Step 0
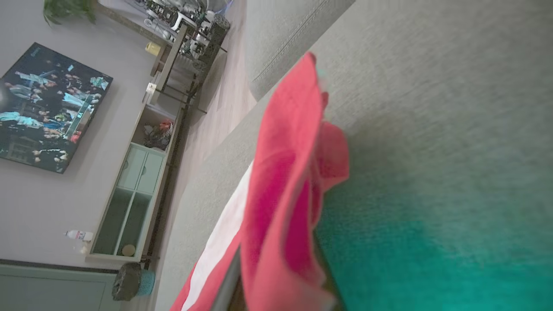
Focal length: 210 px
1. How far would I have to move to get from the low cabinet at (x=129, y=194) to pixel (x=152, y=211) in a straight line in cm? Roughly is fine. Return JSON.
{"estimate_cm": 24}
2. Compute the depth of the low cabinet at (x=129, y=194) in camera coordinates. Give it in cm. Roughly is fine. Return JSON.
{"estimate_cm": 183}
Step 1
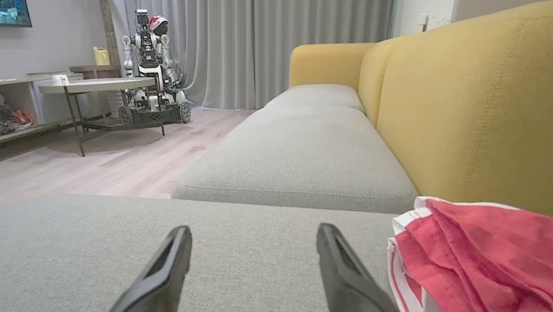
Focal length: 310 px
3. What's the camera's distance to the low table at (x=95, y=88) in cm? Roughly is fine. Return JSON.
{"estimate_cm": 203}
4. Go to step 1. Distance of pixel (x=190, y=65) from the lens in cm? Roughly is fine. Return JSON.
{"estimate_cm": 402}
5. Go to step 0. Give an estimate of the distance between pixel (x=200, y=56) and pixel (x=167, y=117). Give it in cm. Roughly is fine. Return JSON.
{"estimate_cm": 86}
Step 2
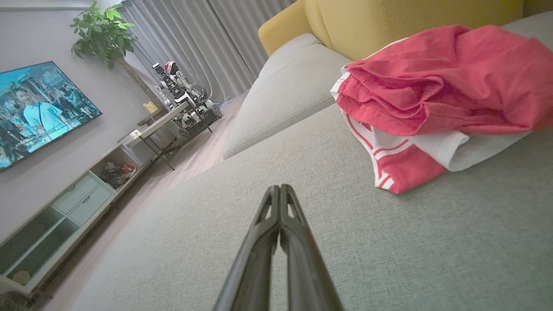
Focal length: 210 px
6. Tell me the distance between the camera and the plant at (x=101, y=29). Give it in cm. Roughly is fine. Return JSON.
{"estimate_cm": 259}
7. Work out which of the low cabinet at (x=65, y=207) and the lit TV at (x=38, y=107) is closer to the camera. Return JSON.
{"estimate": "low cabinet"}
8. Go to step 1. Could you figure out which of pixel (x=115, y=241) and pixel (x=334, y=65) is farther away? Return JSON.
{"estimate": "pixel (x=334, y=65)"}
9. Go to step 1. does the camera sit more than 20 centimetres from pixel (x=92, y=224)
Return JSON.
{"estimate": true}
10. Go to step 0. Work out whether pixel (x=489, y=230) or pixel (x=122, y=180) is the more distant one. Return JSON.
{"estimate": "pixel (x=122, y=180)"}
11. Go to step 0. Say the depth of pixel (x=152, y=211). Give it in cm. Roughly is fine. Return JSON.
{"estimate_cm": 187}
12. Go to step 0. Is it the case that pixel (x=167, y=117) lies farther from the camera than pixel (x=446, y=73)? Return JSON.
{"estimate": true}
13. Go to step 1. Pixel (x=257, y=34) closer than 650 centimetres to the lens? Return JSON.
{"estimate": true}
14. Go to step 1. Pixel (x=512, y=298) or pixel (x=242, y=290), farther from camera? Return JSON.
{"estimate": "pixel (x=242, y=290)"}
